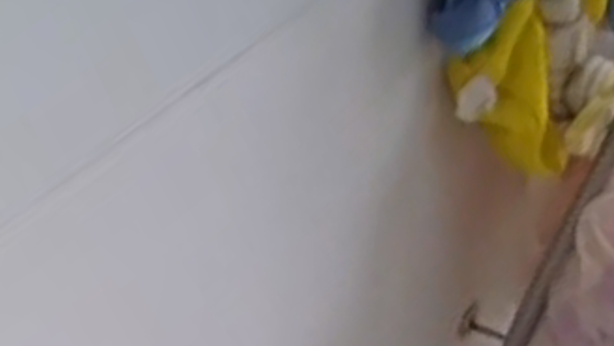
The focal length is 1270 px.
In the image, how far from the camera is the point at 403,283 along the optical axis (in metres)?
0.76

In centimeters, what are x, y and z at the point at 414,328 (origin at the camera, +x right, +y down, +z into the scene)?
(6.6, 9.6, 77.7)

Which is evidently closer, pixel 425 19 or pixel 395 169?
pixel 425 19

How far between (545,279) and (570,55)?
0.12 m

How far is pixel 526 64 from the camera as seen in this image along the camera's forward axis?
63.7 cm

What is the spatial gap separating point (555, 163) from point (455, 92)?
0.07 metres

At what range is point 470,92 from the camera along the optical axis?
0.64 meters

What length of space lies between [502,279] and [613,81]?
0.16 m

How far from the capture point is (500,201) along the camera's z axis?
731 millimetres

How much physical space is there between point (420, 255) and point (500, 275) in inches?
2.12

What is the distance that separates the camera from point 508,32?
24.99 inches

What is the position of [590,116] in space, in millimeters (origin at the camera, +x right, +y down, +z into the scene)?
(148, -29, 658)

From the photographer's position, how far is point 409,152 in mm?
684

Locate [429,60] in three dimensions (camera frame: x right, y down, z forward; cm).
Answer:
(6.1, -5.6, 63.0)

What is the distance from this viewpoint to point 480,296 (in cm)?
77.1

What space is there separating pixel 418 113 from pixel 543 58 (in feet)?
0.23

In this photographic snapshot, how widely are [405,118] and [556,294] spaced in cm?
12.1

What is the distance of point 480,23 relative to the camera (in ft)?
2.01

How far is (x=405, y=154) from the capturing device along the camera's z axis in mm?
686
